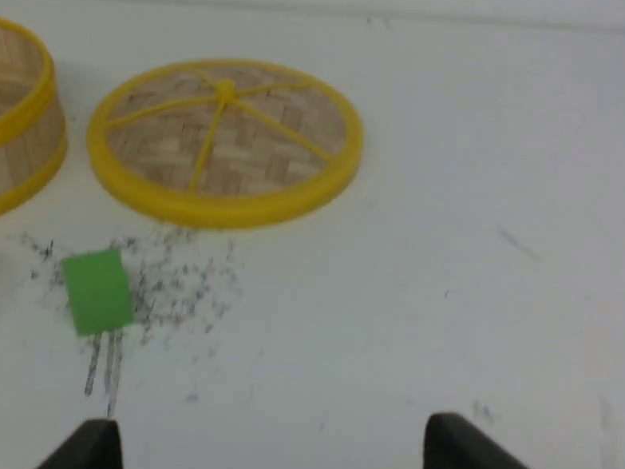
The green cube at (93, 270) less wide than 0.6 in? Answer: No.
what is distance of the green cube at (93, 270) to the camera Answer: 43.2 cm.
